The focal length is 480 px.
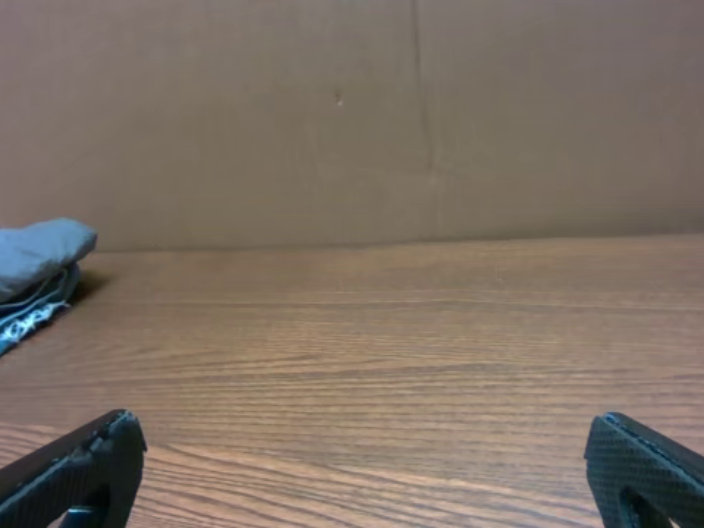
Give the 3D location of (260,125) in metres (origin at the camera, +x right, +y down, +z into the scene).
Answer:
(-0.119, -0.181, 0.623)

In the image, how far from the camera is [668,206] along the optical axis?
0.542 metres

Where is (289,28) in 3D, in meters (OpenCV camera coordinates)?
(-0.072, -0.272, 0.549)

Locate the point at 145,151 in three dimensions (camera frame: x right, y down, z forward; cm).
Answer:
(-30.1, -16.4, 69.9)

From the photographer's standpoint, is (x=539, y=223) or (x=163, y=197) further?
(x=163, y=197)

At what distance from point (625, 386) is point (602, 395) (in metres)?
0.021

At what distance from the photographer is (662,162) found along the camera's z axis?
1.705ft

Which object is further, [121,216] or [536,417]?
[121,216]

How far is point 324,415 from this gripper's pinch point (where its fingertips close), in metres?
0.293

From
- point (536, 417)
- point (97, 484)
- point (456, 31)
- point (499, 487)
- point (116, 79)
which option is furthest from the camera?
point (116, 79)

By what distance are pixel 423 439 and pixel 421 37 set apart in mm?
414

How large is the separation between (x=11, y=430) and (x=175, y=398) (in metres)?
0.147

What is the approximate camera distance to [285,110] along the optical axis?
0.602m

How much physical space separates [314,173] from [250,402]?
33.5cm

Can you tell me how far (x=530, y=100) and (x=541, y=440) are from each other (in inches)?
14.61

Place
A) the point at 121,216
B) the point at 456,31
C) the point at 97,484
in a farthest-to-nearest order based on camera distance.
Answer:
the point at 121,216
the point at 456,31
the point at 97,484

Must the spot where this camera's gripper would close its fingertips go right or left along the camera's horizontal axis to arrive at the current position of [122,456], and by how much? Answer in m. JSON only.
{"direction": "left", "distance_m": 0.045}

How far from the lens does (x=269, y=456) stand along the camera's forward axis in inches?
13.66

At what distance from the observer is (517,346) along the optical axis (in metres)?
0.411

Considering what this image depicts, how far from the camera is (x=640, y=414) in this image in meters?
0.320

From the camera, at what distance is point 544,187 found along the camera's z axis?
1.863ft

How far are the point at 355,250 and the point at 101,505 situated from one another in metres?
0.586

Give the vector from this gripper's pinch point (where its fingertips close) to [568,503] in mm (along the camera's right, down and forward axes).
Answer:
(124, 105, 177)

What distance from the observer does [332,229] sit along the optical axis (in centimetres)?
67.6

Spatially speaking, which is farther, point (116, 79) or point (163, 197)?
point (163, 197)

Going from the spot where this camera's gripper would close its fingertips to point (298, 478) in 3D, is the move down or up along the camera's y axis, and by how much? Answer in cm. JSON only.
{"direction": "down", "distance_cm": 11.2}

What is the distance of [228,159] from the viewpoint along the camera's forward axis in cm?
66.4
